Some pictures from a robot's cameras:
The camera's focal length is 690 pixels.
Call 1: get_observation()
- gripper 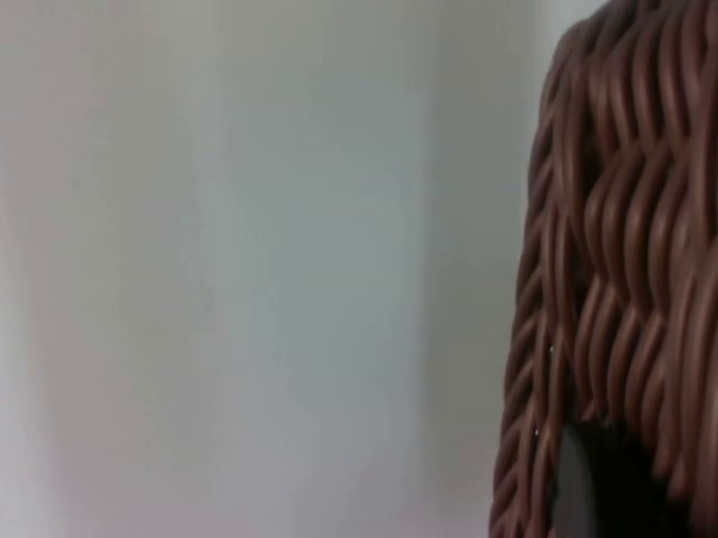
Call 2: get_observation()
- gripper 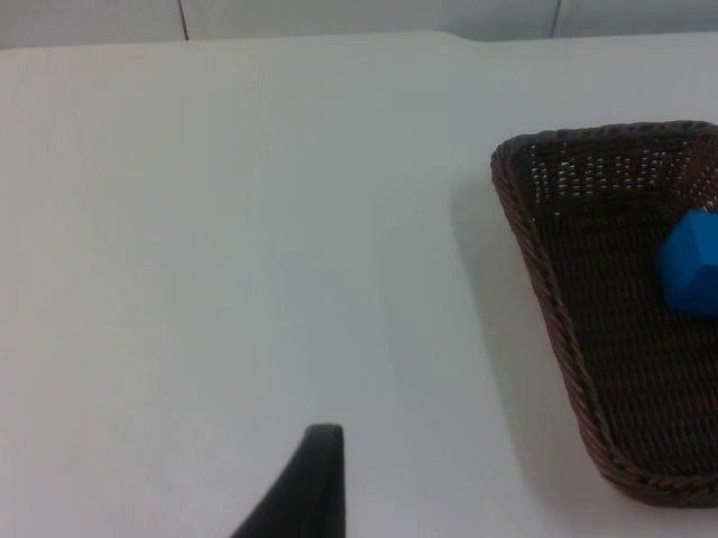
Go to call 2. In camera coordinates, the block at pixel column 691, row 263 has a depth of 45.7 cm.
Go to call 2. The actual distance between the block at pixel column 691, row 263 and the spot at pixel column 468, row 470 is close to 20.2 cm.
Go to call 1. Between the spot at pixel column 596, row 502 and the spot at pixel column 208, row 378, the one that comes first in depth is the spot at pixel column 596, row 502.
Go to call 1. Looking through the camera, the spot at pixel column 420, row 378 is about 31.5 cm away.
